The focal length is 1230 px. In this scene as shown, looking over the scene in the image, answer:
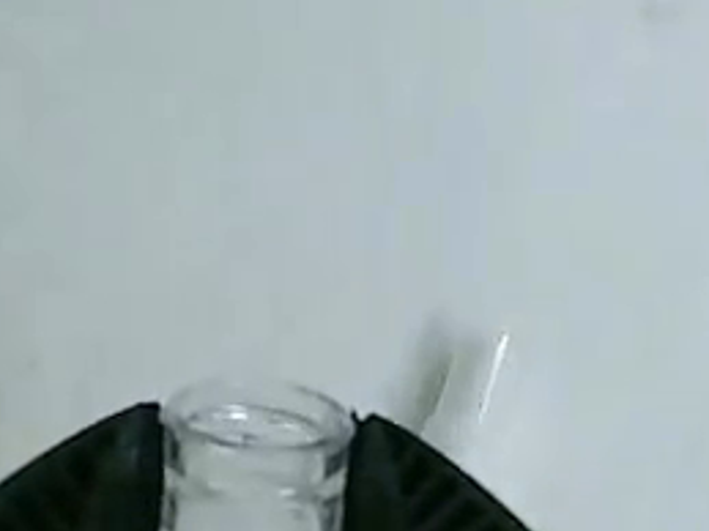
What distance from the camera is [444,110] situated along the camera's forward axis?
1.103ft

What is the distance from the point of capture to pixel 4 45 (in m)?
0.326

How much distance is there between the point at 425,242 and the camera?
32.6 centimetres

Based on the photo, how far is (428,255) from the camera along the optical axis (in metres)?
0.325

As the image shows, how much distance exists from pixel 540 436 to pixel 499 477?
0.021 meters

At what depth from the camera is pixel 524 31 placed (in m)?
0.345

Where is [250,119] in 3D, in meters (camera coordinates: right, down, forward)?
(-0.028, -0.039, 0.329)

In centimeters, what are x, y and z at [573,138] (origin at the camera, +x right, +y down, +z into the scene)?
(5.9, -3.4, 33.8)

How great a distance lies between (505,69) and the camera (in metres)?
0.341

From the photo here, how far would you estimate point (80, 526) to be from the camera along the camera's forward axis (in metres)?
0.114

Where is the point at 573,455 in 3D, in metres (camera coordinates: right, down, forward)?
(0.055, 0.048, 0.315)

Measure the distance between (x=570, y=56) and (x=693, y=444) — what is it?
11.0 centimetres

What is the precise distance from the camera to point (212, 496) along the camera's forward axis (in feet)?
0.453

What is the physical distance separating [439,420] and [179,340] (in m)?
0.069

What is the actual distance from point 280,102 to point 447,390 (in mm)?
89

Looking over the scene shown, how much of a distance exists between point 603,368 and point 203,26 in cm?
14.0

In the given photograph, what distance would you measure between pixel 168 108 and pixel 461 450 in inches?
4.67

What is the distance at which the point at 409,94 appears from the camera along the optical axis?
1.103 feet
